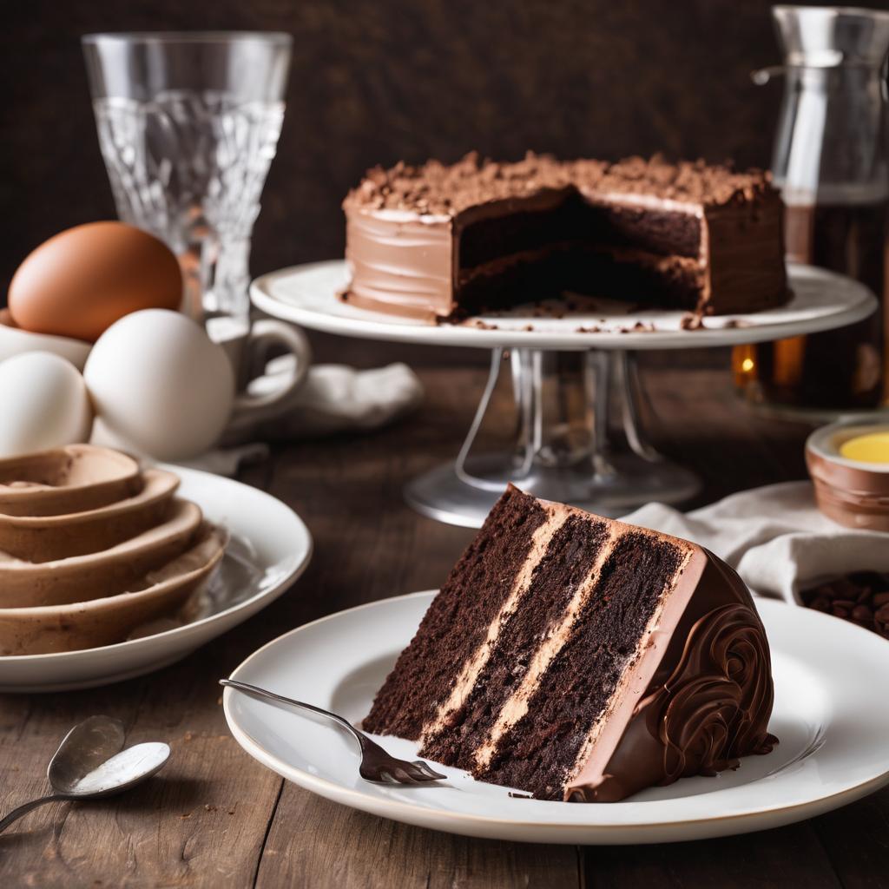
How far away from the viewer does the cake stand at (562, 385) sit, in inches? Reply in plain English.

The cake stand at (562, 385) is at a depth of 35.3 in.

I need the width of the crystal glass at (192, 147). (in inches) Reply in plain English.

The physical width of the crystal glass at (192, 147) comes out to 3.5 in.

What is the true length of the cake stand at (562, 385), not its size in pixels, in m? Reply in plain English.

Judging from the image, the cake stand at (562, 385) is about 0.275 m long.

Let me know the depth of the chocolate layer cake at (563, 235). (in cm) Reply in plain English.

Relative to the camera, the chocolate layer cake at (563, 235) sits at a depth of 98.2 cm.

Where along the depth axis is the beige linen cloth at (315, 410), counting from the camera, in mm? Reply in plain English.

The distance from the camera to the beige linen cloth at (315, 410) is 997 mm.

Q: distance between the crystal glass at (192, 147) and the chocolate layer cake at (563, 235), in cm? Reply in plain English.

The chocolate layer cake at (563, 235) lies at a distance from the crystal glass at (192, 147) of about 19.2 cm.

